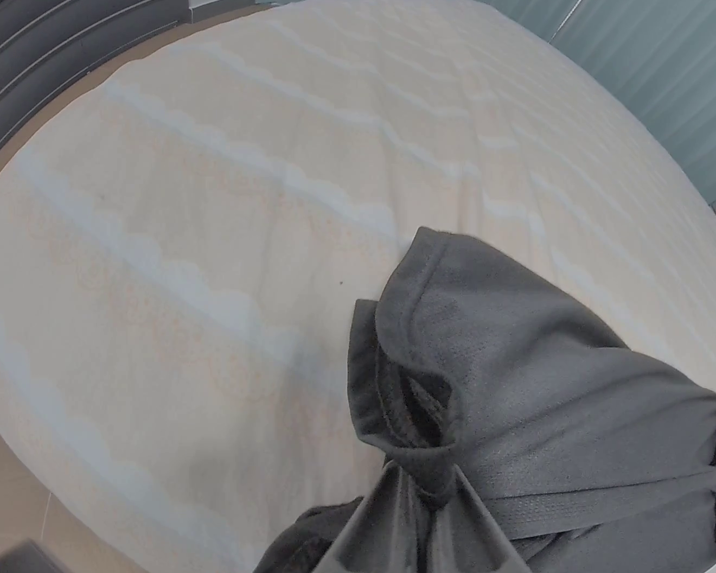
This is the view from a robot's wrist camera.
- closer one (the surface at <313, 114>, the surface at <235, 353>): the surface at <235, 353>
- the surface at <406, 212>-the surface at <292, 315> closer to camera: the surface at <292, 315>
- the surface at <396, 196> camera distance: 6.1 inches
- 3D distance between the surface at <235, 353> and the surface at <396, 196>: 4.4 inches
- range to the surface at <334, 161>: 6.2 inches
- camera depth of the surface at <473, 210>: 6.4 inches
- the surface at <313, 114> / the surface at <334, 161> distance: 2.0 inches
